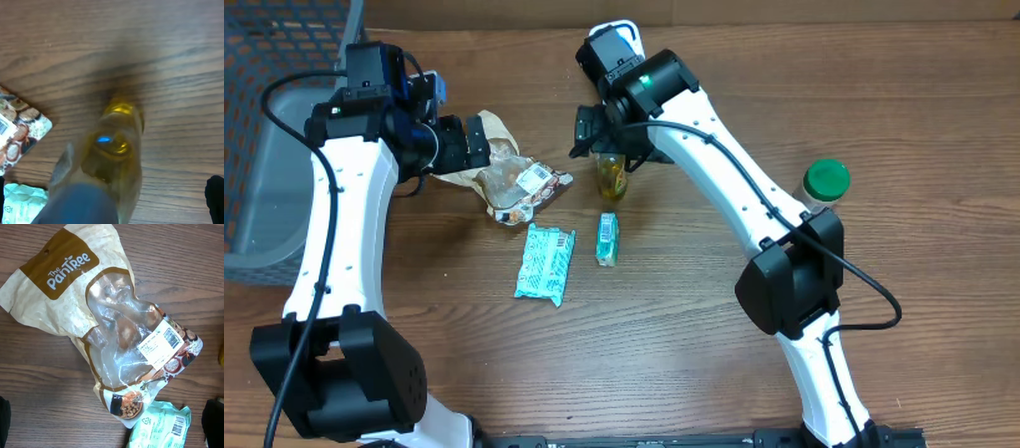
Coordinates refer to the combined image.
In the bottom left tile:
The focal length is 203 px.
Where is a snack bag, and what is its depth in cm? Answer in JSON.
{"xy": [85, 311], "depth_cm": 20.7}
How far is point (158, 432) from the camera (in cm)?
25.9
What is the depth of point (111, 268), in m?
0.222
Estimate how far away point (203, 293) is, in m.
0.280
